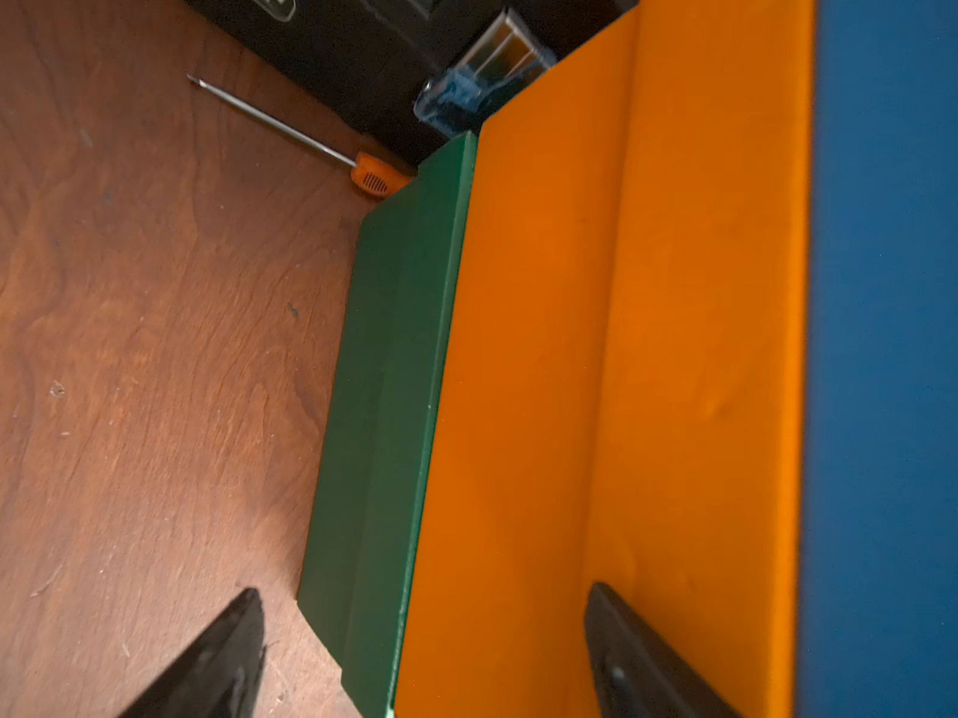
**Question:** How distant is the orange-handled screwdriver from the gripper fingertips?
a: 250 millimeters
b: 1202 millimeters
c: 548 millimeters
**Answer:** a

